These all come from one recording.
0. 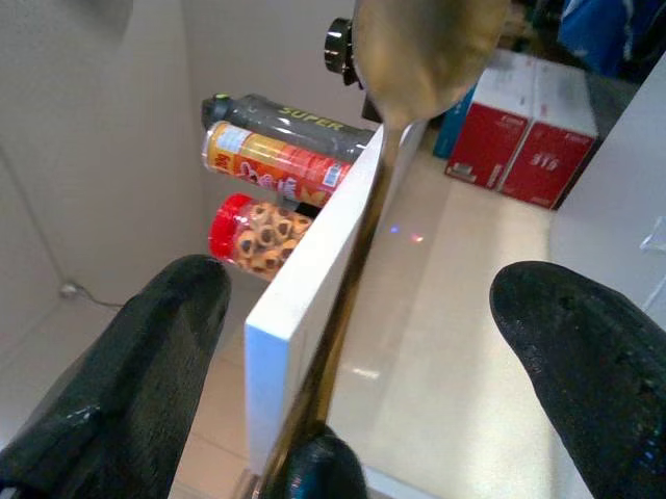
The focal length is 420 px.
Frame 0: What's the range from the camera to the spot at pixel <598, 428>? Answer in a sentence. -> It's roughly 2.7 in from the lens.
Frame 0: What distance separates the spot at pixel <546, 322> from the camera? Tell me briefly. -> 3.3 in, roughly.
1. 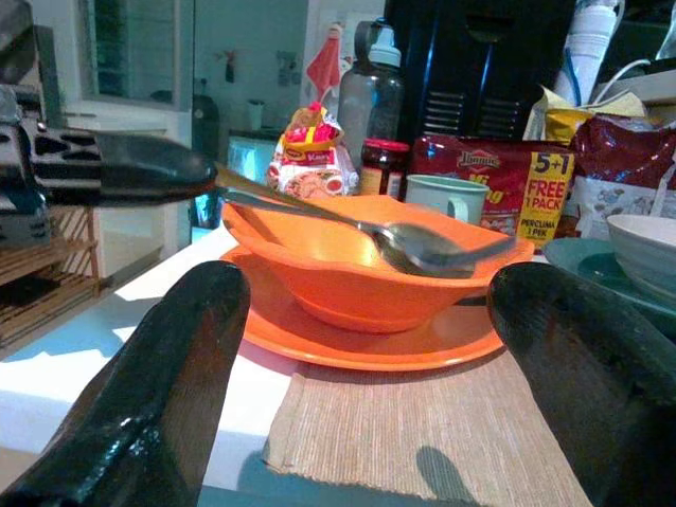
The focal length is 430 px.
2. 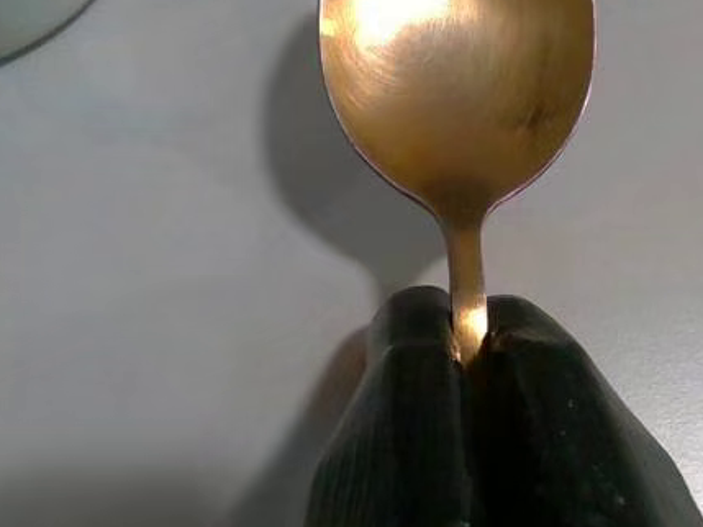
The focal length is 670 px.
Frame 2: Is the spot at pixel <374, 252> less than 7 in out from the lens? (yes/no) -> yes
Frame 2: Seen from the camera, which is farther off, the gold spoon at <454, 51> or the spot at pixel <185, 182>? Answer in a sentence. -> The spot at pixel <185, 182> is more distant.
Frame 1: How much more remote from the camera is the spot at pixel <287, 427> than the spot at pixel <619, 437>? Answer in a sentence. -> Depth difference is 4.5 in.
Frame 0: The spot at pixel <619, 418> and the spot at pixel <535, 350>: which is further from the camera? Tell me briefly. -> Farther: the spot at pixel <535, 350>
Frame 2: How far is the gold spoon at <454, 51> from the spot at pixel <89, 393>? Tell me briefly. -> Looks like 3.3 in.
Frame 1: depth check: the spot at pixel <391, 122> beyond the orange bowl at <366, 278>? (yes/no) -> yes
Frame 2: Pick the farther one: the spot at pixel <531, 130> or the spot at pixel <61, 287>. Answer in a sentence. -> It's the spot at pixel <61, 287>.
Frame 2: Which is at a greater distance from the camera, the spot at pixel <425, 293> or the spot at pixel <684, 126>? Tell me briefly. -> Farther: the spot at pixel <684, 126>
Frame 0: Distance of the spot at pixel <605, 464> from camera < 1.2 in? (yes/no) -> no
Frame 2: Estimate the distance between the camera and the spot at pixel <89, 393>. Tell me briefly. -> Roughly 4.6 in from the viewpoint.
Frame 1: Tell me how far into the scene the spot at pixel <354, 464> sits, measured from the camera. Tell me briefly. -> Estimated at 6.4 in.
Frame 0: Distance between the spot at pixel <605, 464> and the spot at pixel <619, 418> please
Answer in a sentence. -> That's roughly 0.4 in.
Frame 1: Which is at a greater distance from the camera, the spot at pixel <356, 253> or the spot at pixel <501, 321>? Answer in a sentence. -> The spot at pixel <356, 253> is the more distant one.
